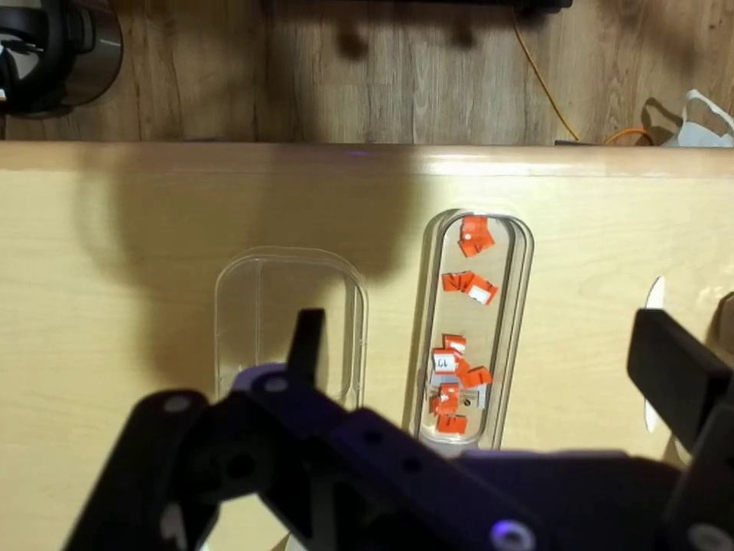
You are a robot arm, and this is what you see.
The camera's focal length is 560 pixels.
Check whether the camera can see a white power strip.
nope
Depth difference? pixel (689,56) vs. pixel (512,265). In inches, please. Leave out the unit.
26.0
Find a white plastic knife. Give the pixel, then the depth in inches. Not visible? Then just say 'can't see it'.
(654,294), 21.1 inches
